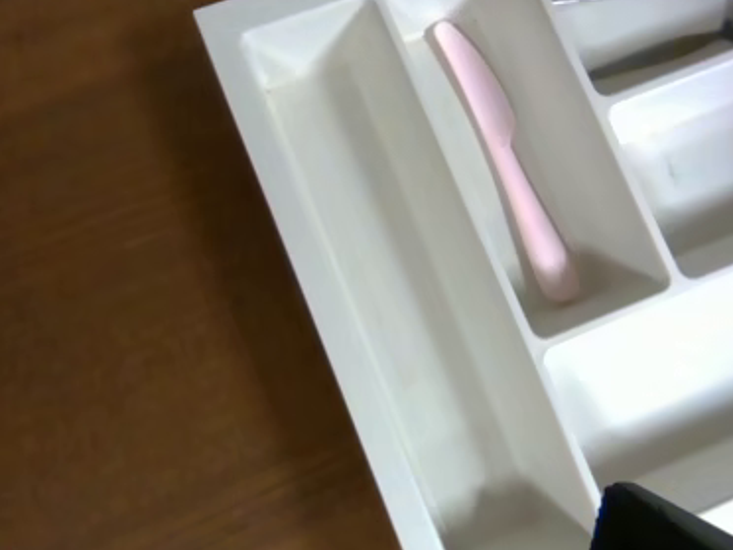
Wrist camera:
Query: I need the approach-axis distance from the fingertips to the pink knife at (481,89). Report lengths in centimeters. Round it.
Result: About 31cm, forward only.
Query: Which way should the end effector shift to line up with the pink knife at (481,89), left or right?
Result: Right, I think.
